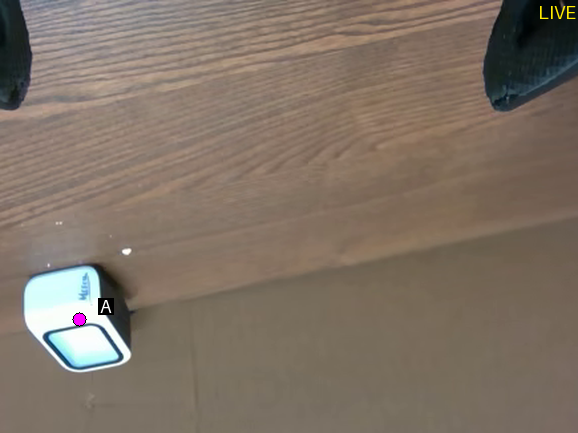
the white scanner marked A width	4.5 inches
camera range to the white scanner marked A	18.9 inches
